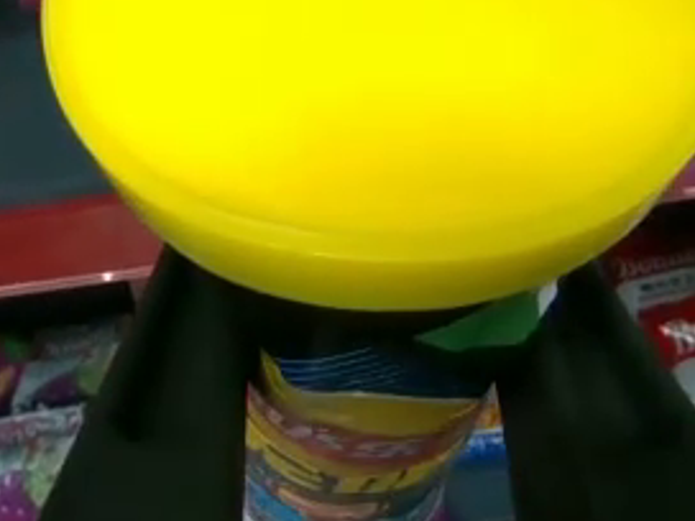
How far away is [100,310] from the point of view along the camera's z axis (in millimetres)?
838

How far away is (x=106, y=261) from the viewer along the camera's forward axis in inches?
13.79

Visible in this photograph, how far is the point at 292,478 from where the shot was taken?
12.2 cm

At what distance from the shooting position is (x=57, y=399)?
0.764m

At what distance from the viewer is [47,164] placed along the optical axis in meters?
0.362

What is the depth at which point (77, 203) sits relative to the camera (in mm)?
343

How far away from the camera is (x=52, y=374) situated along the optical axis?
79.3 centimetres

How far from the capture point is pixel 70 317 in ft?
2.781

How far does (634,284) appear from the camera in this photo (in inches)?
29.51
